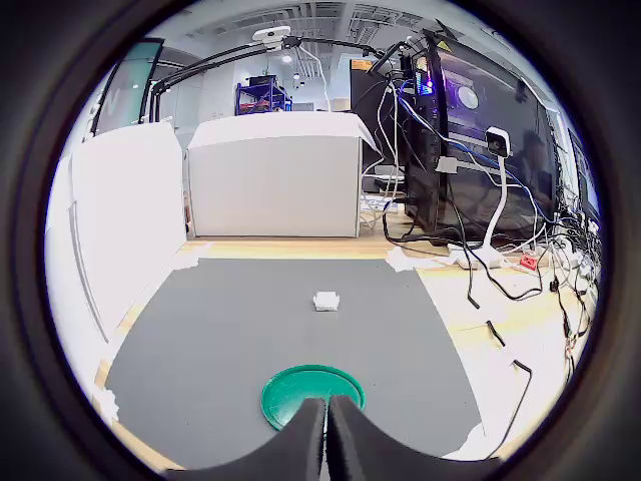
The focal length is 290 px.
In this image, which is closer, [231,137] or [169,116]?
[231,137]

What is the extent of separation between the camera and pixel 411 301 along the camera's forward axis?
13.43 inches

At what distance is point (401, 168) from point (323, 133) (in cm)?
25.7

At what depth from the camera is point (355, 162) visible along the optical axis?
1.543 feet

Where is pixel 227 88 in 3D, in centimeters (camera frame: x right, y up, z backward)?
(-150.6, 252.0, -343.1)

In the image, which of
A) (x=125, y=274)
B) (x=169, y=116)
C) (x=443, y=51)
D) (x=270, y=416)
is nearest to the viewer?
(x=270, y=416)

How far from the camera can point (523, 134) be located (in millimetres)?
388

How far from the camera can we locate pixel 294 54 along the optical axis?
4.223 metres

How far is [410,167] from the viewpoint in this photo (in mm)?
584

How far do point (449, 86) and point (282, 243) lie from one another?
1.497 feet

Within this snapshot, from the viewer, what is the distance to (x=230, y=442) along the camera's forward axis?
0.148 m

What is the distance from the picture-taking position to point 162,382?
0.194 m

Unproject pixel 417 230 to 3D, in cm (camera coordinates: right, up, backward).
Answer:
(19.5, 3.7, -56.9)

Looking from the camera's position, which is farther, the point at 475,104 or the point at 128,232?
the point at 475,104

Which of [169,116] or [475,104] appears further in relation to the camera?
[169,116]

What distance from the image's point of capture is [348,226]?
0.526 m

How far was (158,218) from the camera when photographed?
0.408m

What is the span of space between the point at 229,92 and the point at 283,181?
13.171ft

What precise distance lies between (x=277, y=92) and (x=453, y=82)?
4185 millimetres

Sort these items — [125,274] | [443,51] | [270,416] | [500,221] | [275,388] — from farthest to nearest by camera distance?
[500,221]
[443,51]
[125,274]
[275,388]
[270,416]

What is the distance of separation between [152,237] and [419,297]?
42.1 centimetres

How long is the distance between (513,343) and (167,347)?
40.3 cm

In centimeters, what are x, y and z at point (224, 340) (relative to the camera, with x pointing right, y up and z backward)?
(-10.5, -9.8, -27.2)
